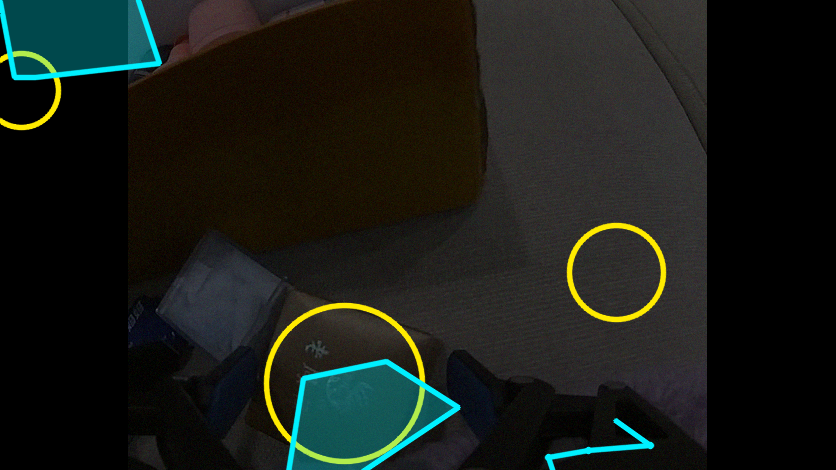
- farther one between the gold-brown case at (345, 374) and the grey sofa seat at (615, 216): the grey sofa seat
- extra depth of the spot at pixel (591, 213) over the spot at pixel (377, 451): 72 mm
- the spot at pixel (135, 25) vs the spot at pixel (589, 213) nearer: the spot at pixel (589, 213)
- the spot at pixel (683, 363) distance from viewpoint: 158 mm
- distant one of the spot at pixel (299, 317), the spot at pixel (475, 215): the spot at pixel (475, 215)
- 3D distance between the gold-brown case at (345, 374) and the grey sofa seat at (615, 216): 149 mm
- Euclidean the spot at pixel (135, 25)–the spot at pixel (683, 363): 408 mm
